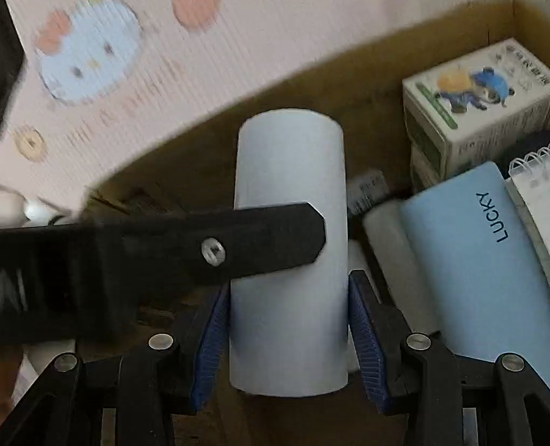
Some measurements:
Operator: Which is at less depth: the surface at column 216, row 200 or the surface at column 158, row 52? Return JSON.
Robot: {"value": "surface at column 216, row 200"}
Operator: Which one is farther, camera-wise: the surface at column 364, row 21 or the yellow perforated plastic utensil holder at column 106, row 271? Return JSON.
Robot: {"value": null}
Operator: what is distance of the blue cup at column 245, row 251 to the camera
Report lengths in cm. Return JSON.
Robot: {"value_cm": null}
